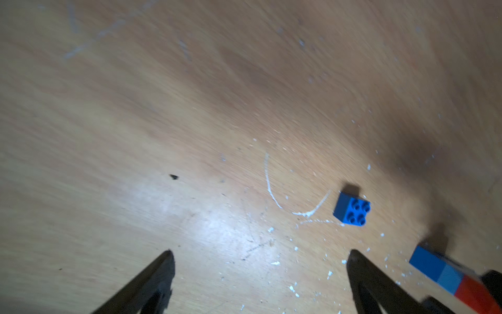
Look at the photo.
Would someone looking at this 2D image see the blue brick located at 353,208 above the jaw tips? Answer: Yes.
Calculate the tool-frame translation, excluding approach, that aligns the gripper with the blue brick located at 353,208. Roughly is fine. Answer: Right: 12 centimeters, down: 6 centimeters.
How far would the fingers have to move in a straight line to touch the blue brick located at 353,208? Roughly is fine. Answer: 17 centimeters.
